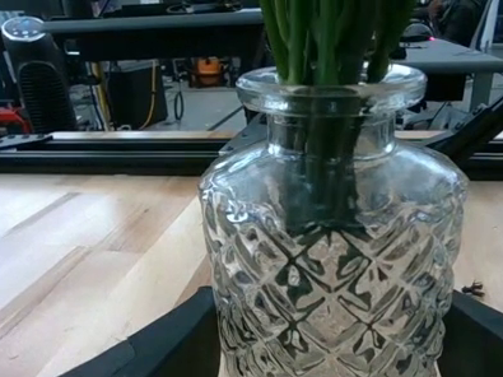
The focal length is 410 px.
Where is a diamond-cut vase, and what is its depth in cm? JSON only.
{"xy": [332, 266], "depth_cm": 7.2}
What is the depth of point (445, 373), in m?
0.10
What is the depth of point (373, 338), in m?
0.08
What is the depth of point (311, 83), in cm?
7.2
